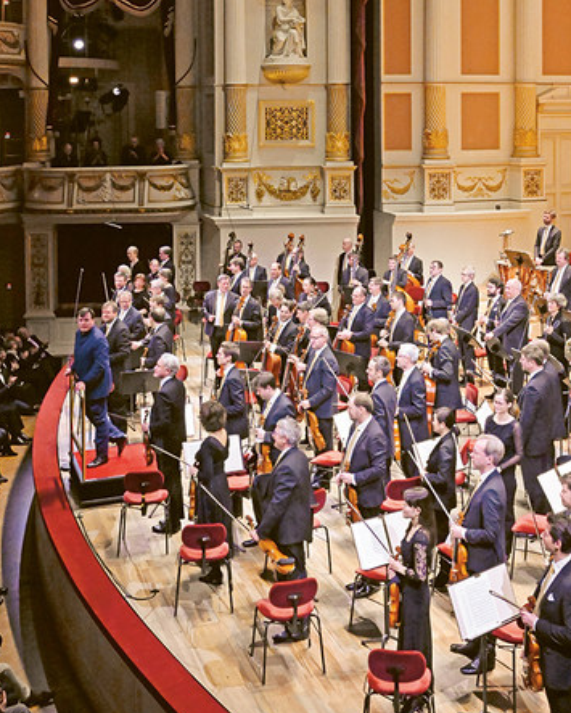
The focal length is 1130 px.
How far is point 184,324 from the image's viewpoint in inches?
744

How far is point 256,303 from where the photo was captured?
13466 millimetres

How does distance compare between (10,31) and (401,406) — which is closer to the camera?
(401,406)

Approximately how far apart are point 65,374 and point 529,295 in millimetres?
6594

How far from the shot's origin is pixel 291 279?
1520 cm

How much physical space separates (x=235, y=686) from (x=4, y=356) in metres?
9.03

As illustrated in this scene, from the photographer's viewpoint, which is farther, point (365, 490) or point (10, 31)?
point (10, 31)

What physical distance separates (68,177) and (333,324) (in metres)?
6.96

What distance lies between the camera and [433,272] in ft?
44.6

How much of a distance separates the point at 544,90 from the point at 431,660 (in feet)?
48.9

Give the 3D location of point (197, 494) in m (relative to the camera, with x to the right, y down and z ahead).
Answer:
(-0.69, 1.08, 8.97)

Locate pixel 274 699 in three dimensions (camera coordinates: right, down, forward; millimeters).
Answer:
(-65, 2120, 7201)

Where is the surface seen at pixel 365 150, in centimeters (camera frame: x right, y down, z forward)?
(137, -352, 1904)

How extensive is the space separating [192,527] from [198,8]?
13545 millimetres

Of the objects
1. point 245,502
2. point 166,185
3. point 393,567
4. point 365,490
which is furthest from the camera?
point 166,185

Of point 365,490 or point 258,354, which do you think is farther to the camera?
point 258,354

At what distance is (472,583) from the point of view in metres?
6.02

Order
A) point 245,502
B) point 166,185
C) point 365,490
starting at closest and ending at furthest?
point 365,490 → point 245,502 → point 166,185

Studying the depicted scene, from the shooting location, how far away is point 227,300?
14.2 meters

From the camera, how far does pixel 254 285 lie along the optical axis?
14.7 metres

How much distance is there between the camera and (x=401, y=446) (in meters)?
10.0

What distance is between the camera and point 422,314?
14.3 m

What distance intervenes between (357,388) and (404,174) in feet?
26.6
